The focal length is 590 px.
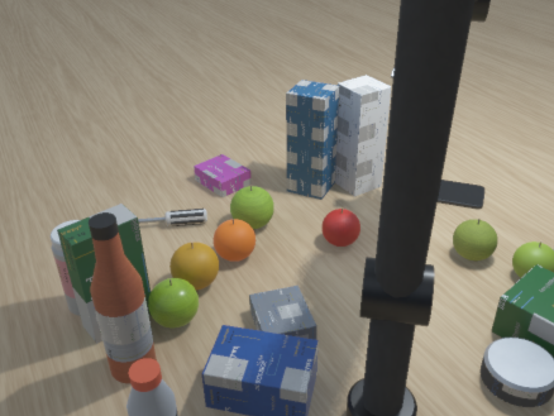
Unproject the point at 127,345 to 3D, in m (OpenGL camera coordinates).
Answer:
(-0.180, -0.166, -0.701)

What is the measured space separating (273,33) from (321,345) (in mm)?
1361

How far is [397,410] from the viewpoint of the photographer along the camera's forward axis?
2.142ft

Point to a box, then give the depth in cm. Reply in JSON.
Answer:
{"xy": [223, 175], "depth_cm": 110.0}

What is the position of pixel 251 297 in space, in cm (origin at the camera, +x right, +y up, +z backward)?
(-3.6, -12.6, -82.4)

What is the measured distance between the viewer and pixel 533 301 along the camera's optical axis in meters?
0.76

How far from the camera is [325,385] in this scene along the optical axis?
734 millimetres

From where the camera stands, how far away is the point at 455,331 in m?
0.81

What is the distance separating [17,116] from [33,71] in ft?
1.05

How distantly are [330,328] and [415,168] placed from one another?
41.9 cm

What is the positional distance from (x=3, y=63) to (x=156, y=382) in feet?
4.92

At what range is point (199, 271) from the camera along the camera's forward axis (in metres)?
0.84

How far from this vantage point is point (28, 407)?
2.323 feet

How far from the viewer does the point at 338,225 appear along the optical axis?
0.93m

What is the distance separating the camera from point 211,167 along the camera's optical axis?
1.12 meters
